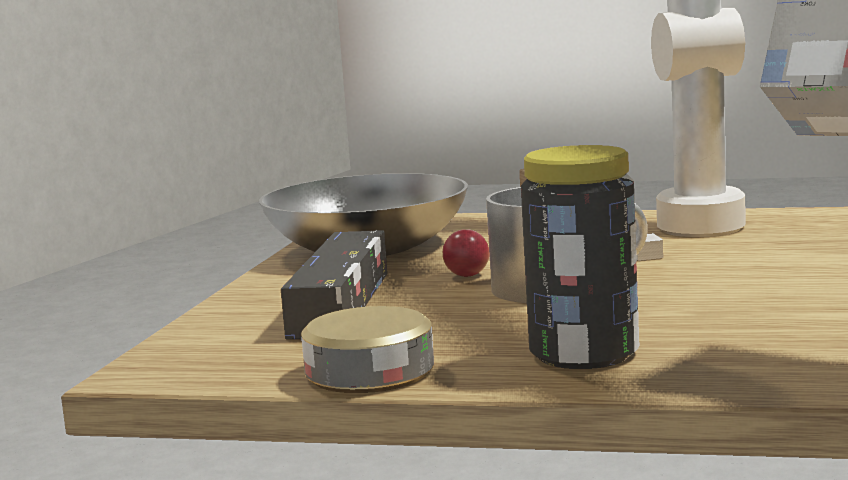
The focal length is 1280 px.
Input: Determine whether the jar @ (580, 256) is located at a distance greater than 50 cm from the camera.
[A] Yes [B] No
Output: A
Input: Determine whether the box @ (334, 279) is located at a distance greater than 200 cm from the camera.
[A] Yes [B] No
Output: B
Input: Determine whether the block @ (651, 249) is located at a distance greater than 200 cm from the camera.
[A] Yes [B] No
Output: B
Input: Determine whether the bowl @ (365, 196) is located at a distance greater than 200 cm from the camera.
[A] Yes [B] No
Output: B
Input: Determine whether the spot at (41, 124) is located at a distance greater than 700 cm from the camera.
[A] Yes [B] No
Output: B
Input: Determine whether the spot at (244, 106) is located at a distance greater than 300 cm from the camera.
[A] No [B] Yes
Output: B
